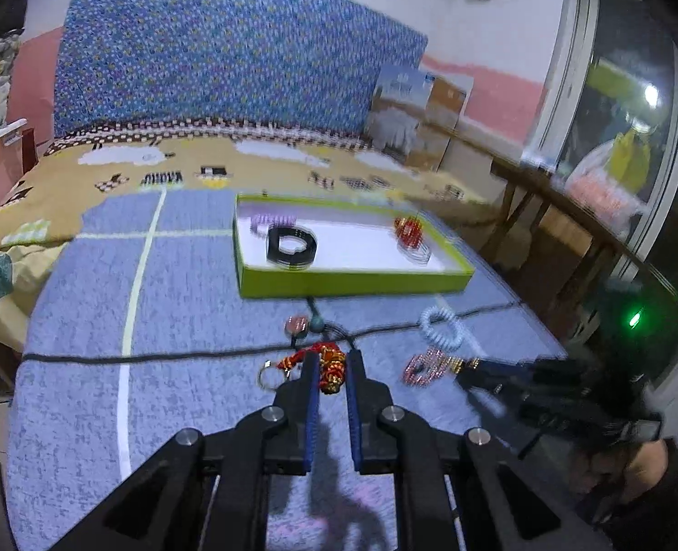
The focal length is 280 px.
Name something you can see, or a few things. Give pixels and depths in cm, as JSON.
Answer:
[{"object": "red-and-gold beaded keychain", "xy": [331, 372], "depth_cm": 12.3}]

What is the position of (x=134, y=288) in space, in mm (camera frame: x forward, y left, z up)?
(194, 175, -10)

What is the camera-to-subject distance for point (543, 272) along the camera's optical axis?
108.2 cm

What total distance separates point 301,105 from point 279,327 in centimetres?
138.6

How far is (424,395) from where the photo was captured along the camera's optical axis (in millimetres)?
196

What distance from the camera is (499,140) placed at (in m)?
1.147

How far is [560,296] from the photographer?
3.319ft

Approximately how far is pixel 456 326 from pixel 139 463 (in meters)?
0.295

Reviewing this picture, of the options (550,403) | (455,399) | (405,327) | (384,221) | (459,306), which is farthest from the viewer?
(384,221)

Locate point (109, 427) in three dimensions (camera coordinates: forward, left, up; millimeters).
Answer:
(104, 133, -87)

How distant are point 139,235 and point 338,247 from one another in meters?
0.234

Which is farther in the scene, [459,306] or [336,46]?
[336,46]

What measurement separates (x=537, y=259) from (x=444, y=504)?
142.0 cm

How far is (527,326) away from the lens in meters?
0.324

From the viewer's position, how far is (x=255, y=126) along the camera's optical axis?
3.793 ft

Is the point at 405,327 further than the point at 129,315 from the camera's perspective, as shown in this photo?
Yes

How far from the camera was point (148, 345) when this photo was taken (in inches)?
6.34

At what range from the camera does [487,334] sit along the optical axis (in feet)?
0.927
